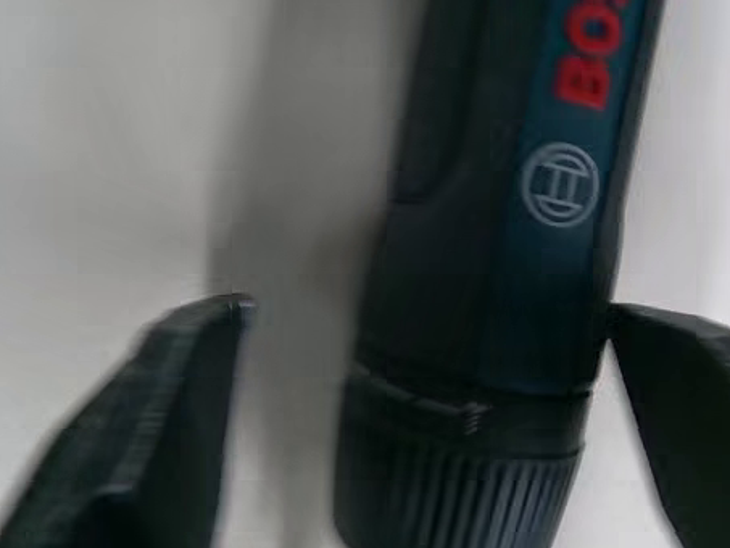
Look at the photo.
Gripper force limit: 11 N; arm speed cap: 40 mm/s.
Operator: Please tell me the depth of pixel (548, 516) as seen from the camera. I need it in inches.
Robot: In camera coordinates, pixel (548, 516) has a depth of 3.8 inches.
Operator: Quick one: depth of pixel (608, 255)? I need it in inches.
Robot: Relative to the camera, pixel (608, 255) sits at a depth of 3.6 inches.
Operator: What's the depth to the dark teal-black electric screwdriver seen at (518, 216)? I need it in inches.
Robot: The camera sees the dark teal-black electric screwdriver seen at (518, 216) at a depth of 3.4 inches.
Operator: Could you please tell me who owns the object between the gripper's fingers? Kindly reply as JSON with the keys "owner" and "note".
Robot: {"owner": null, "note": "The photo doesn't show who owns it, so I can't tell."}
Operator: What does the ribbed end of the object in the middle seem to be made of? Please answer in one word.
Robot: Plastic
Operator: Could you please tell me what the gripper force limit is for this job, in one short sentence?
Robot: The gripper force limit is 11 N.
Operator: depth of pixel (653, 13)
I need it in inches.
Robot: The camera sees pixel (653, 13) at a depth of 3.5 inches.
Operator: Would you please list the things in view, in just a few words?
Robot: Branded handheld tool, two dark gripper fingers, pale surface
